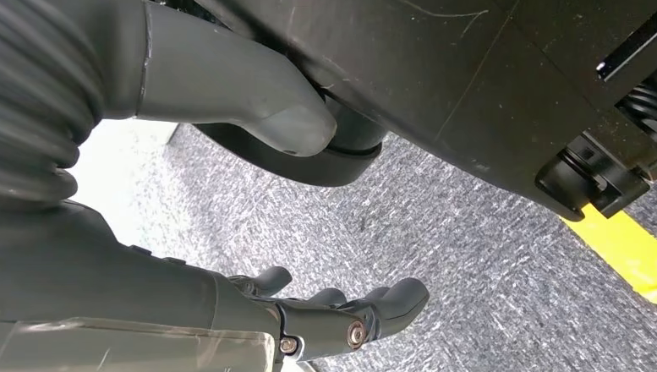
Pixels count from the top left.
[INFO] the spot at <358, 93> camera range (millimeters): 100
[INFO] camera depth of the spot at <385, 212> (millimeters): 497
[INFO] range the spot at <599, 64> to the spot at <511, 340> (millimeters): 370
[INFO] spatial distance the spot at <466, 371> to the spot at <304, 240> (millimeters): 269
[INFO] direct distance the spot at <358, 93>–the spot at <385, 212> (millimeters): 407
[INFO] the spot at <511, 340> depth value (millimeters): 399
